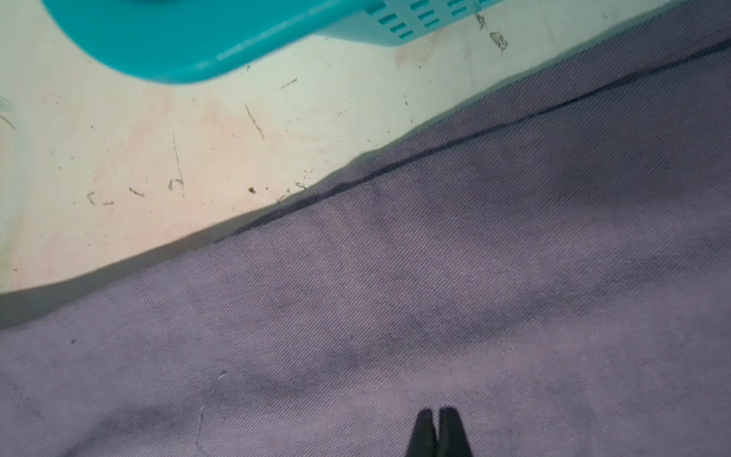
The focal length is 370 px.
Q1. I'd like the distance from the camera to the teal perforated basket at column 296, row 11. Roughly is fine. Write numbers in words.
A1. Seven centimetres.

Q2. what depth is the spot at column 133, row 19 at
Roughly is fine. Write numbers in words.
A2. Eight centimetres.

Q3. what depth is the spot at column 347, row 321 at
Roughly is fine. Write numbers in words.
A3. Eighteen centimetres.

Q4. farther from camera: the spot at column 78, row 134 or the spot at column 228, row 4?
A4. The spot at column 78, row 134.

